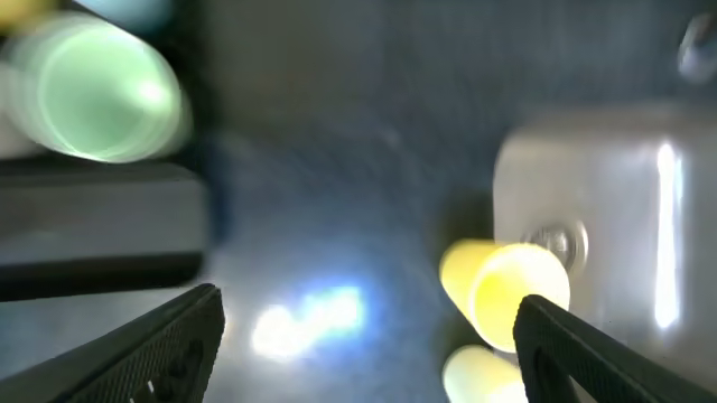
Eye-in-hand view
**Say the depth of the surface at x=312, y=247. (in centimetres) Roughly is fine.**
roughly 30 centimetres

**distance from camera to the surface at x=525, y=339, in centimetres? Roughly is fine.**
roughly 8 centimetres

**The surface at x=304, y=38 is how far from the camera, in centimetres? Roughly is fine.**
roughly 29 centimetres

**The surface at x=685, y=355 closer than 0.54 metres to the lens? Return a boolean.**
true

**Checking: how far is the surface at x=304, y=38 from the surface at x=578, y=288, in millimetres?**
roughly 339 millimetres

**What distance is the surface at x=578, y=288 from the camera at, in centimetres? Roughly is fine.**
roughly 35 centimetres

